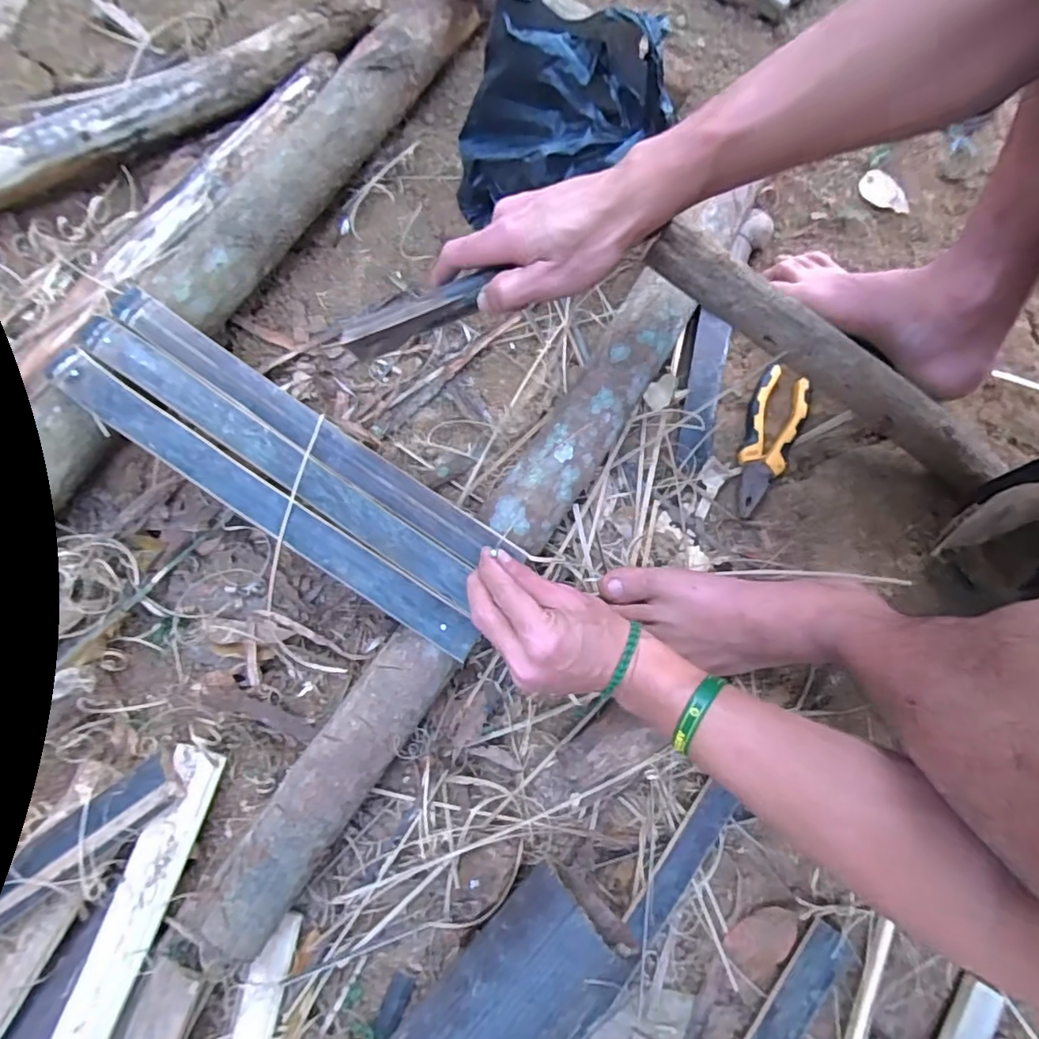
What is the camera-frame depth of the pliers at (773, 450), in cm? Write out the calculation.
Edge pixels: (797, 376), (740, 518)
Physical size parallel to the image plane ≈ 14.2 cm
Size in pixels = √((797 - 740)² + (518 - 376)²) = 153 px
Focal length ≈ 590 px
Distance from the camera = focal length × physical size / size in pixels = 590 × 14.2 / 153 = 54.8 cm
